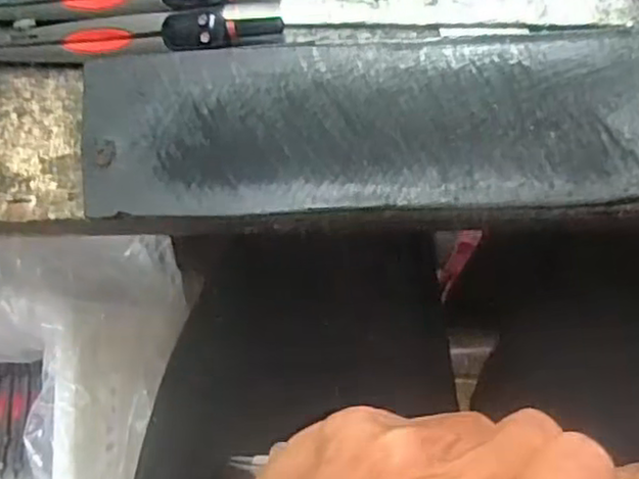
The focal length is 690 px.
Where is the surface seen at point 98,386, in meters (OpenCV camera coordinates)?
(-0.137, 0.091, 0.418)

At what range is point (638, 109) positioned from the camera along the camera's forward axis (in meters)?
0.230

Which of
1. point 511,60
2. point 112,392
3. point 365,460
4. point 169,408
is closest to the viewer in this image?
point 365,460

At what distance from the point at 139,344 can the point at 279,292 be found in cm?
13.2

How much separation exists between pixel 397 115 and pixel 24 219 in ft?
0.477

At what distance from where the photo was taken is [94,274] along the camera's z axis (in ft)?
1.443

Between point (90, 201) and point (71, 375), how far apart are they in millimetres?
182

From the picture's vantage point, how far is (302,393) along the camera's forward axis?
404 millimetres

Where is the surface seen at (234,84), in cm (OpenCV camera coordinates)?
(-3.0, -5.5, 24.2)

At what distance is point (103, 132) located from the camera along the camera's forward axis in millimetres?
246

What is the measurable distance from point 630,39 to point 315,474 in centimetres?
17.3

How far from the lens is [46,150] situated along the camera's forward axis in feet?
0.850

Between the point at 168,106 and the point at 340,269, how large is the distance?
19.6 cm

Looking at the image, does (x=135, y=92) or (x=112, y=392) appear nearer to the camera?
(x=135, y=92)

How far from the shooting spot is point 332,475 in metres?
0.174

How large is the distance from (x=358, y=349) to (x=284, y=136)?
20.5 cm

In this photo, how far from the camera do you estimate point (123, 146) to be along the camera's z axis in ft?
0.801

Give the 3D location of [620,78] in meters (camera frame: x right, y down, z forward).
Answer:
(0.099, -0.053, 0.231)

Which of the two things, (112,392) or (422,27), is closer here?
(422,27)

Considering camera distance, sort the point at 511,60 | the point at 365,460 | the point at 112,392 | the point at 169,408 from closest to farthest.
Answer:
the point at 365,460 → the point at 511,60 → the point at 169,408 → the point at 112,392

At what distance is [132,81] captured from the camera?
248 millimetres

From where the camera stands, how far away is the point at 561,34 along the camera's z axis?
234 mm

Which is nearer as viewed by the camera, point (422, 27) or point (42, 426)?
point (422, 27)
